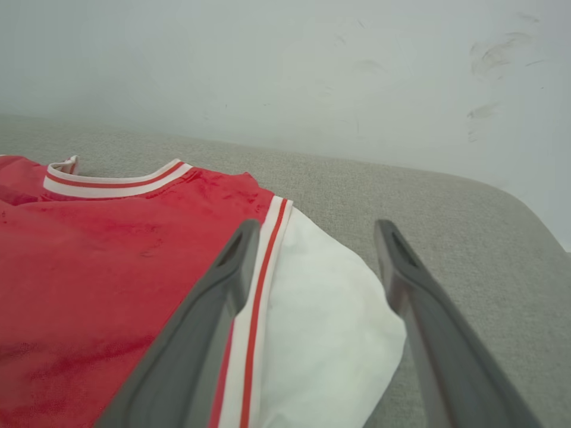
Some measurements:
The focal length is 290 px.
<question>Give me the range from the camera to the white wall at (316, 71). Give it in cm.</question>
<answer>The camera is 46.1 cm from the white wall at (316, 71).</answer>
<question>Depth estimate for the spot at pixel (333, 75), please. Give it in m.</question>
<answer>Estimated at 0.461 m.</answer>
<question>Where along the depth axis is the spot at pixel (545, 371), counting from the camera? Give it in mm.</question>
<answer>I'd estimate 173 mm.</answer>
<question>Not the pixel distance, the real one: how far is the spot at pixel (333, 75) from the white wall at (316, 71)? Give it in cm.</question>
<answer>Somewhere around 2.9 cm.</answer>
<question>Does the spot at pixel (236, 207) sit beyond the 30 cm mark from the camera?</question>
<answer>no</answer>
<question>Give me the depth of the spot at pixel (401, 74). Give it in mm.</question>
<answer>Approximately 445 mm.</answer>
